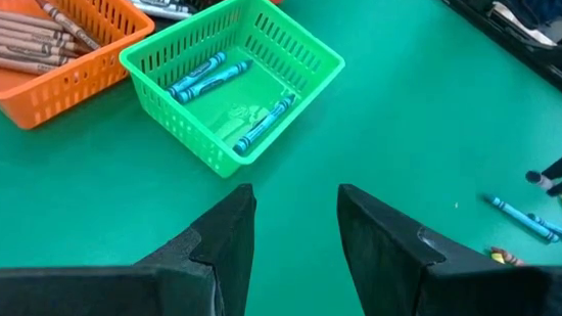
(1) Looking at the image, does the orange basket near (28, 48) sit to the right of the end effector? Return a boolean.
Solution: false
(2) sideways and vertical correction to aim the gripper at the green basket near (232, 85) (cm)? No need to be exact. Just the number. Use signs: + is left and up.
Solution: (4, 0)
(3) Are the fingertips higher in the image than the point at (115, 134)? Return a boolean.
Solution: false
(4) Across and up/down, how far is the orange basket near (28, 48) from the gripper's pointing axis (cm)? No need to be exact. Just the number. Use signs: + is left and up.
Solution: (19, 4)
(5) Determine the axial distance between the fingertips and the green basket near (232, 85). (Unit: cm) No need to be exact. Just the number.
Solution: 21
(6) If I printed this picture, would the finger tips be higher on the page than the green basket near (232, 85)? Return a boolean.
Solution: false
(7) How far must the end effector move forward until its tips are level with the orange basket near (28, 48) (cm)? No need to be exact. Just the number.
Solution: 16
